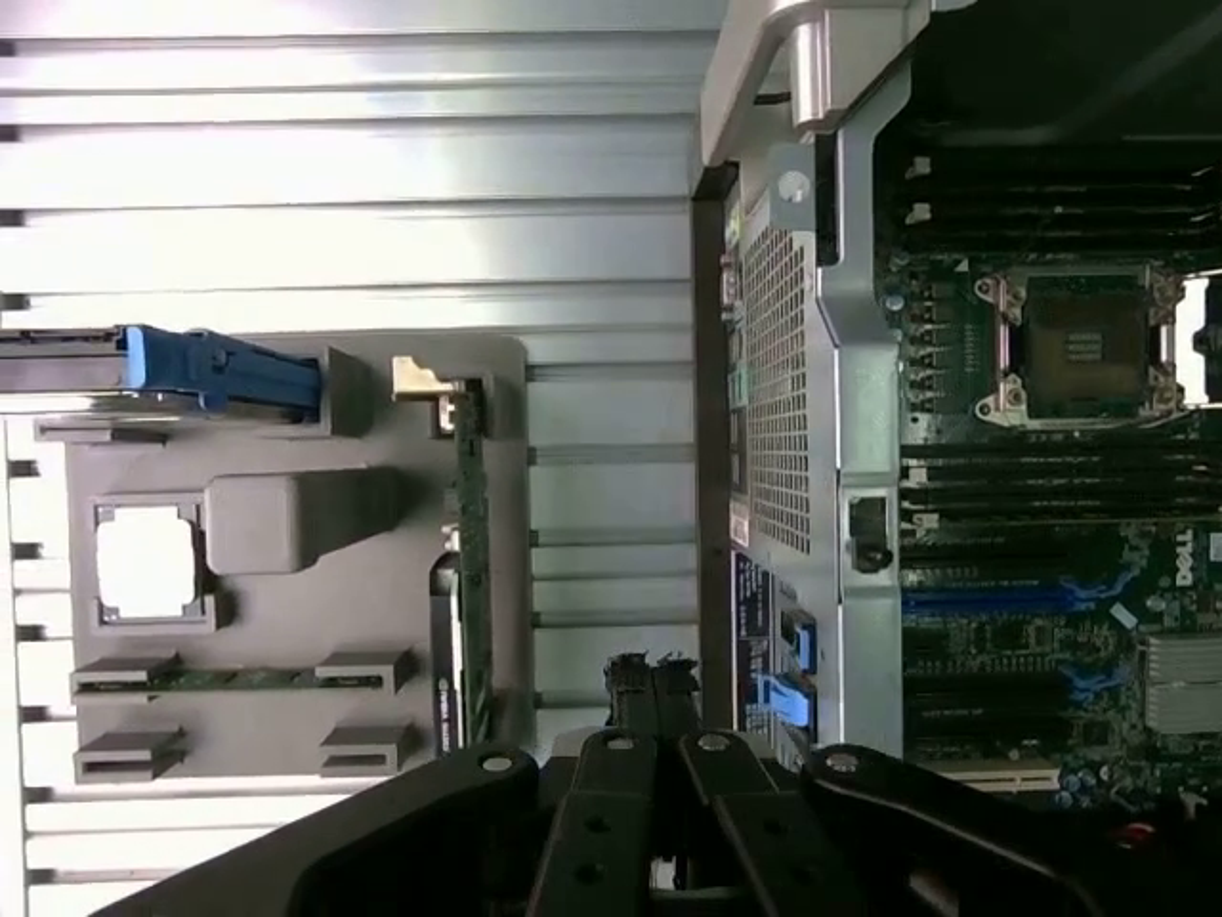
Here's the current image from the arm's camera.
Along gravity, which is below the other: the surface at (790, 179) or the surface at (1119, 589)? surface at (1119, 589)
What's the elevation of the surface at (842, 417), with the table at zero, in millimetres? 165
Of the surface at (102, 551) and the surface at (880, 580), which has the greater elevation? surface at (880, 580)
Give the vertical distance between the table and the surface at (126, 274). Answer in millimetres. 0
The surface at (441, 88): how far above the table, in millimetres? 0
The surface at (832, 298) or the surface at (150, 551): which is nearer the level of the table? surface at (150, 551)
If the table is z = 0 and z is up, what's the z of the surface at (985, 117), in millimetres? 35
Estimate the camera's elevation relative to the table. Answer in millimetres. 360
